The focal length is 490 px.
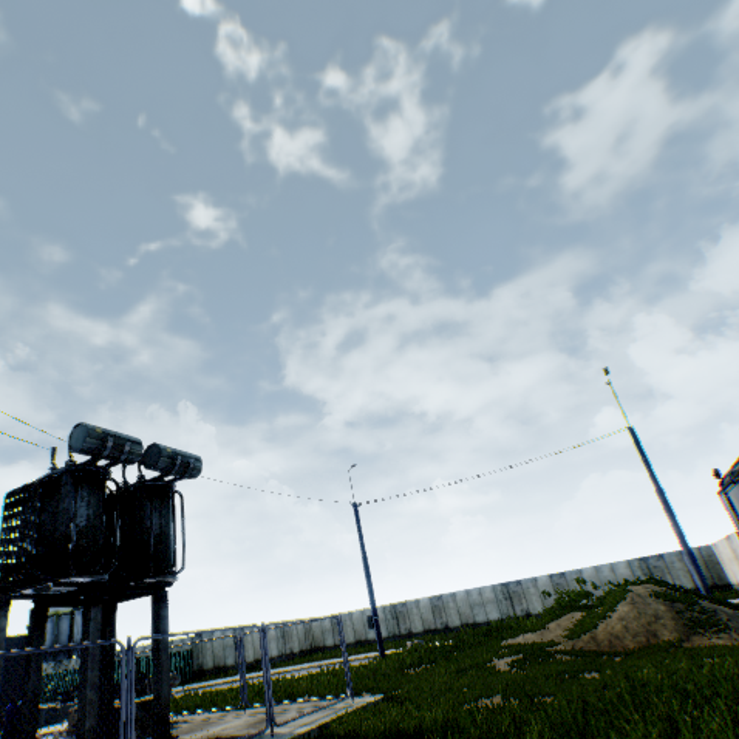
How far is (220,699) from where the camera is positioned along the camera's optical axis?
17737mm

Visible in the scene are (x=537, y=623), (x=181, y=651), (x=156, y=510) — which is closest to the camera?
(x=156, y=510)

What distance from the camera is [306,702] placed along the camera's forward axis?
46.8 feet

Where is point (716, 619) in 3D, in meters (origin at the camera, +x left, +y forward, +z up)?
(-9.94, 15.18, -7.31)

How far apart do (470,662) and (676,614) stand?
22.3 ft

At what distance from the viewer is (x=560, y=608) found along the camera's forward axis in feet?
58.6

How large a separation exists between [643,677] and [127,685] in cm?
941

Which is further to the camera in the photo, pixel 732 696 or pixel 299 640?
pixel 299 640

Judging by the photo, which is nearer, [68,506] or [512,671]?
[68,506]

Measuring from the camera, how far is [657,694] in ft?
27.8

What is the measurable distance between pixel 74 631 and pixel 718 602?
219ft

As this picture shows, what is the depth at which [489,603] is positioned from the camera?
44.6m

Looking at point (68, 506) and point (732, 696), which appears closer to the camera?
point (732, 696)

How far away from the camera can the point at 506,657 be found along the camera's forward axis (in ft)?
49.4

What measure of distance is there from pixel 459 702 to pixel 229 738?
517cm

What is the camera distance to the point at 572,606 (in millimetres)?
17831

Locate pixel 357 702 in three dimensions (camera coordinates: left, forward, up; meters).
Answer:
(0.37, 12.76, -8.87)

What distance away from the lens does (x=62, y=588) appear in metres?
11.7

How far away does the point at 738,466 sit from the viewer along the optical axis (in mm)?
25908

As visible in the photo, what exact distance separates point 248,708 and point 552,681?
959cm

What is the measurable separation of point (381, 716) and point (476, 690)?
2445 millimetres

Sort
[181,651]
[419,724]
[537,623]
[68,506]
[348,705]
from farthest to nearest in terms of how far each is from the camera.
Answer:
[181,651]
[537,623]
[348,705]
[68,506]
[419,724]

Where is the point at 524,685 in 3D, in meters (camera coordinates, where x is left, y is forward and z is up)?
(-3.35, 11.02, -7.01)
